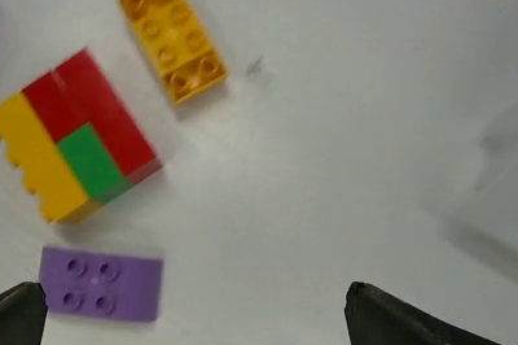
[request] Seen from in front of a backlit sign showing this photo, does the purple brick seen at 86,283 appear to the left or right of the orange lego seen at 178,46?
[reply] Left
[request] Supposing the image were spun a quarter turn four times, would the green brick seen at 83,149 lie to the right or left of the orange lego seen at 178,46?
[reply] Left
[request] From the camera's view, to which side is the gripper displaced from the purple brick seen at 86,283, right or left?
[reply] Right
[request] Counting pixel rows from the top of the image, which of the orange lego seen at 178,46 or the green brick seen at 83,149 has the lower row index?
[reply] The orange lego
